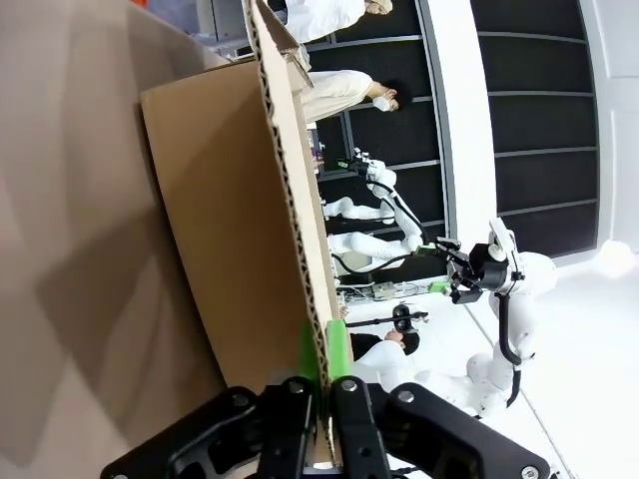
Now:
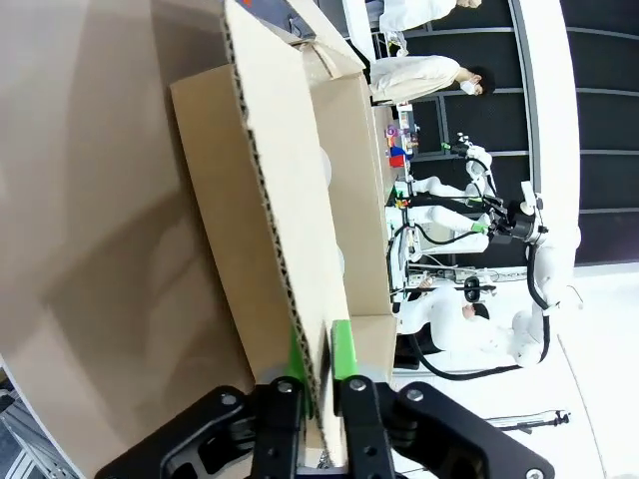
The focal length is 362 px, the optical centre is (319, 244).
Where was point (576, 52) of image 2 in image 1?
[488, 56]
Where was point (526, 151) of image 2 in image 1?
[437, 160]
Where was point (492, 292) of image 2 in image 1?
[424, 319]
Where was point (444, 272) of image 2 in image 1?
[362, 291]
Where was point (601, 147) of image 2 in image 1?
[517, 148]
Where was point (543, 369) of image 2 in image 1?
hidden
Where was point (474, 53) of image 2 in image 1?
[383, 64]
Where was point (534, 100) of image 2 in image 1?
[444, 107]
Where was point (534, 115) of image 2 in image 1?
[445, 123]
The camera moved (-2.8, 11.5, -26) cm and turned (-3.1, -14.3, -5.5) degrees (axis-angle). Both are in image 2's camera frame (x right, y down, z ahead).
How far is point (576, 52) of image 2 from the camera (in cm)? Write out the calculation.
In image 1: (488, 56)
Lens distortion: too large to triangulate
Depth ≈ 332.8 cm
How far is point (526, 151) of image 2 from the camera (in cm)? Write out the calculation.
In image 1: (437, 160)
Lens distortion: too large to triangulate
Depth ≈ 433.2 cm
